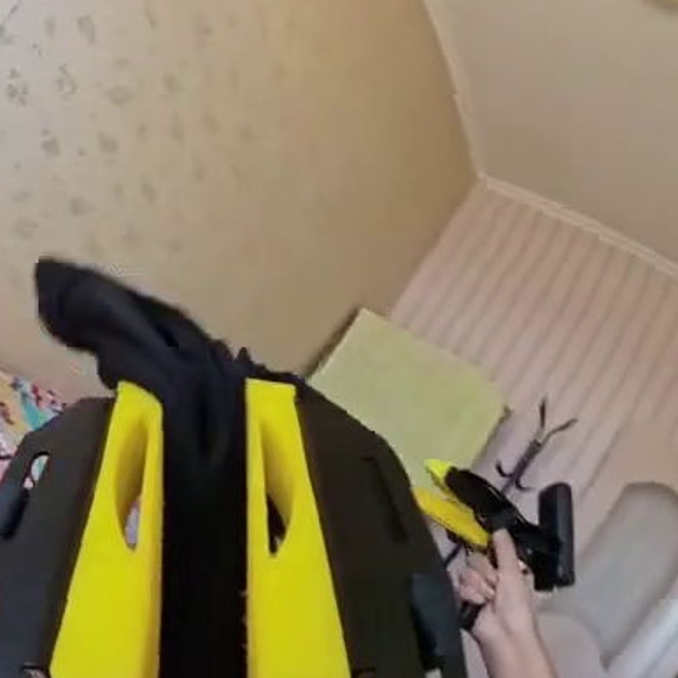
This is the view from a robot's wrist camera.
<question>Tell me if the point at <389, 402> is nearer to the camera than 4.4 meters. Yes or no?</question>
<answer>Yes</answer>
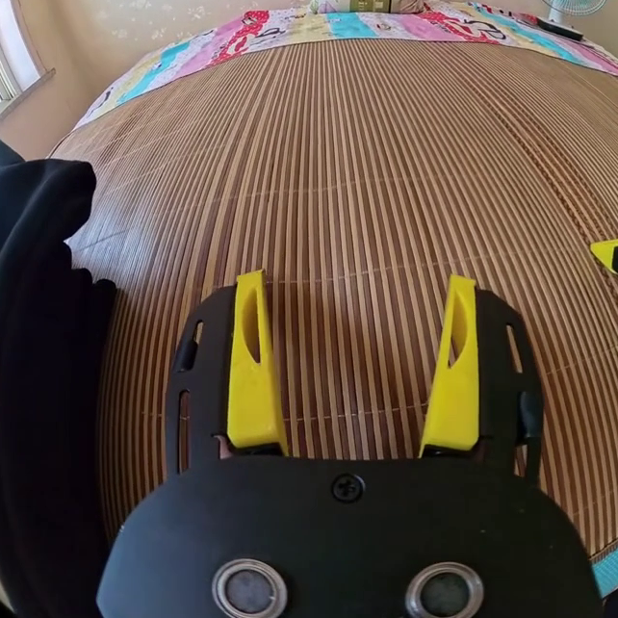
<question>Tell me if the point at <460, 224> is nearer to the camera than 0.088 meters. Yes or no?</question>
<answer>No</answer>
